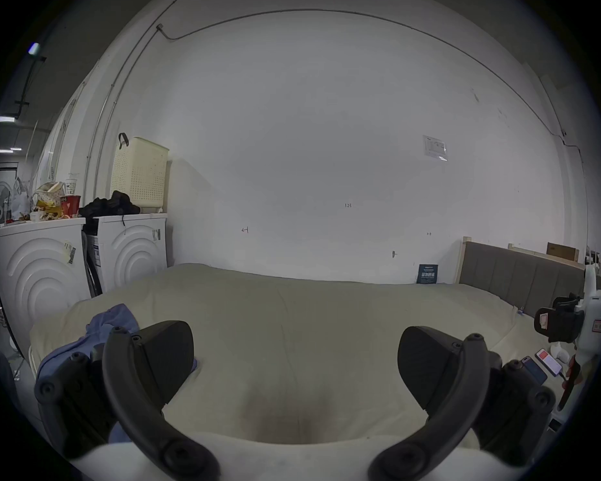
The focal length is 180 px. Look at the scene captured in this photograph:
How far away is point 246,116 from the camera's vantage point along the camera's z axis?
105.8 centimetres

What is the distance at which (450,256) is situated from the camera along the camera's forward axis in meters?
1.061

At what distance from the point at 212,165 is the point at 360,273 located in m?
1.241

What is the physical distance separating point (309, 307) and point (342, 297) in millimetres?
202

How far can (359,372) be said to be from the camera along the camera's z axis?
0.358 metres

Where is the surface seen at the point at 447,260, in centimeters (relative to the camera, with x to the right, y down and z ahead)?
(108.6, 14.5, 106.5)

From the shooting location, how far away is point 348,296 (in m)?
0.853

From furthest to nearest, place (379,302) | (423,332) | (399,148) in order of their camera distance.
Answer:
(399,148) > (379,302) > (423,332)

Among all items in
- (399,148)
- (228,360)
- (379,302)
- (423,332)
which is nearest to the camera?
(423,332)

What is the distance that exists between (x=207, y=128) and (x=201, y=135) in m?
0.074

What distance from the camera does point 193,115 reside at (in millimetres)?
1075

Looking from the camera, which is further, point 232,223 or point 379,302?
point 232,223

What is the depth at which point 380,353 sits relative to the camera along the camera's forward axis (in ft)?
1.383

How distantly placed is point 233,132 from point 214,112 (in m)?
0.278

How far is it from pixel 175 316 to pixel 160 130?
158.9 centimetres

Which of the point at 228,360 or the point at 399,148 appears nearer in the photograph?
the point at 228,360

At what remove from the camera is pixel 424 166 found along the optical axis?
3.321 feet

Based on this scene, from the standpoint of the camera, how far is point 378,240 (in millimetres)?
1097

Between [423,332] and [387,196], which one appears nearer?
[423,332]

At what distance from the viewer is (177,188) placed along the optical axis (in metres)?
1.155

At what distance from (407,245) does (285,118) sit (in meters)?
1.166

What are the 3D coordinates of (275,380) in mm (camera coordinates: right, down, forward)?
(-55, 312, 330)

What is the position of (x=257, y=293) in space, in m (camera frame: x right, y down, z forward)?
(-0.197, 0.246, 0.814)
